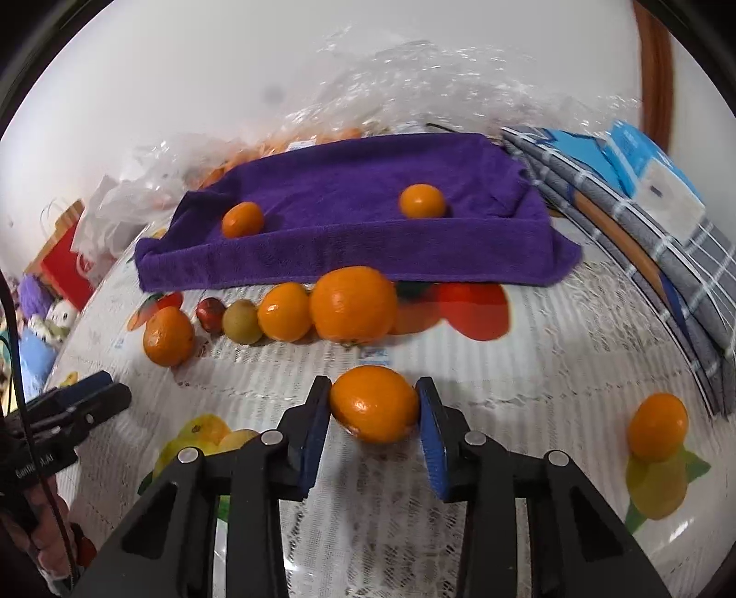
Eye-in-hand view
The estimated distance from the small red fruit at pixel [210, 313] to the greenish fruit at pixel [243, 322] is 0.035 metres.
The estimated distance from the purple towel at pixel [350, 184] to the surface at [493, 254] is 0.187 metres.
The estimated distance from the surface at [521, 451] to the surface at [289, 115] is 0.526 metres.
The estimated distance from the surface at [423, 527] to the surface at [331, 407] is 0.062 metres.
